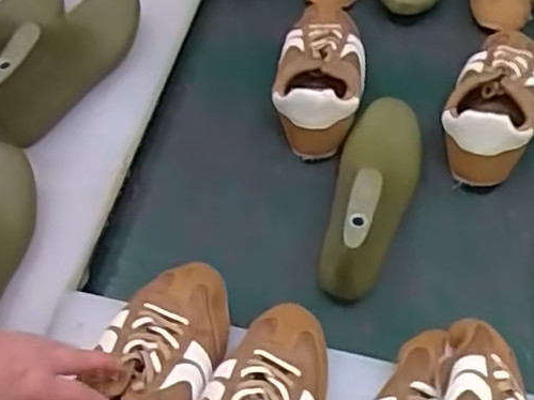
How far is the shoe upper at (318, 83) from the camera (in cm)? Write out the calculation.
Edge pixels: (338, 10), (303, 160)
Real size ≈ 18.5 cm
Size in pixels = √((338 - 303)² + (160 - 10)²) = 154 px
Focal length ≈ 700 px
Distance from the camera = focal length · real size / size in pixels = 700 · 18.5 / 154 = 84.1 cm
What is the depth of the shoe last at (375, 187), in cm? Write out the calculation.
Edge pixels: (396, 98), (346, 301)
Real size ≈ 22.0 cm
Size in pixels = √((396 - 346)² + (301 - 98)²) = 209 px
Distance from the camera = focal length · real size / size in pixels = 700 · 22.0 / 209 = 73.7 cm
